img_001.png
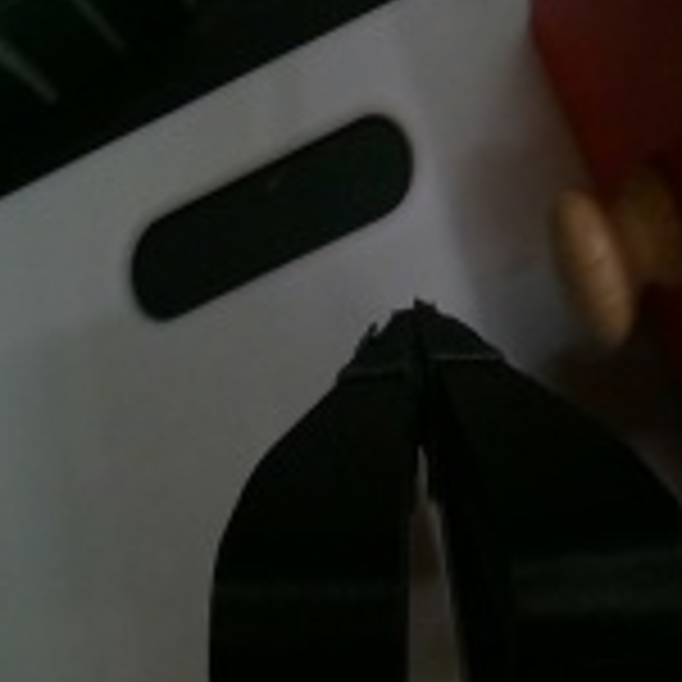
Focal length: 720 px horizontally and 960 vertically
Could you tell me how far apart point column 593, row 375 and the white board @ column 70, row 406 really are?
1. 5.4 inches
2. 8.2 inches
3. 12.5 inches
1.
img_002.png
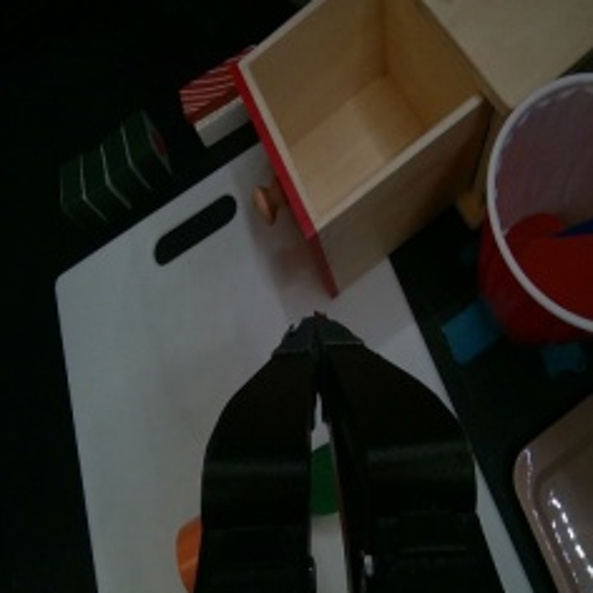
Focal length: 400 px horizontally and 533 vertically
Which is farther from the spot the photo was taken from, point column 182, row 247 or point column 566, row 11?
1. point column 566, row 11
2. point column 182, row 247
2.
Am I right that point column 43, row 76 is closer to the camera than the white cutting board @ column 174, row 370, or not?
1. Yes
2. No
2.
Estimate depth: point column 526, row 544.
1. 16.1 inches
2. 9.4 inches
2.
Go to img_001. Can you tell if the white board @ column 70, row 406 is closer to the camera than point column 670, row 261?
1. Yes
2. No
2.
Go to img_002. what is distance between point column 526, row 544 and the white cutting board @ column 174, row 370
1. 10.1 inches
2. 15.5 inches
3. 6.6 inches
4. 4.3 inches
1.
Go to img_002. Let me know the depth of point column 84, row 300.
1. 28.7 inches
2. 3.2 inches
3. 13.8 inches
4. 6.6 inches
3.
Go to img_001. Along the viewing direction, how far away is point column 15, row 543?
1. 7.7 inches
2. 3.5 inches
1.
